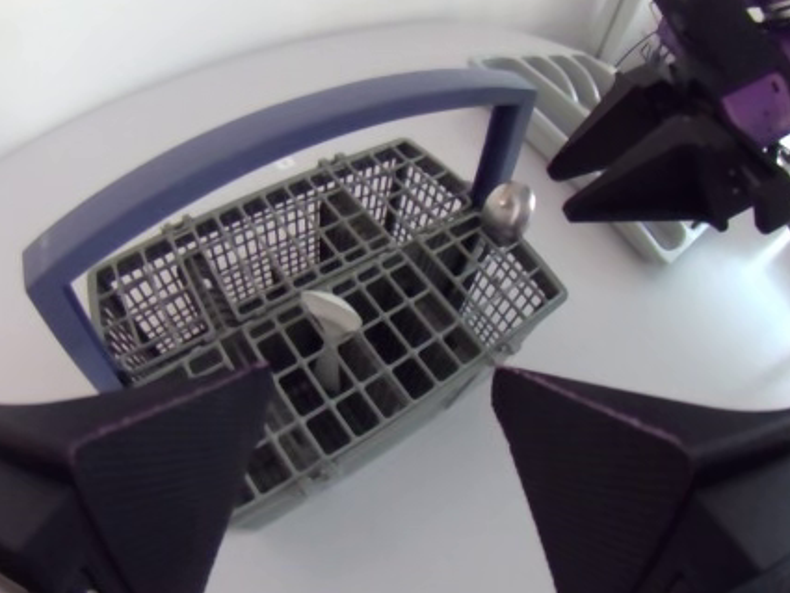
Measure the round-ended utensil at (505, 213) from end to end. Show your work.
Real span ≈ 3.3 cm
Edge pixels: (494, 238), (520, 184)
Span in pixels = sqrt((520 - 494)^2 + (238 - 184)^2) = 60 px
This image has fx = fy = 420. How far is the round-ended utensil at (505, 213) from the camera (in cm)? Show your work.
Depth = focal length * real span / span in pixels = 420 * 3.3 / 60 = 23.1 cm
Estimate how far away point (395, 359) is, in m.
0.188
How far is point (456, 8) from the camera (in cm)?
74.1
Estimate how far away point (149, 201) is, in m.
0.096
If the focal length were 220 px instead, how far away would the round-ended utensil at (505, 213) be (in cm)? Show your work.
Depth = focal length * real span / span in pixels = 220 * 3.3 / 60 = 12.1 cm
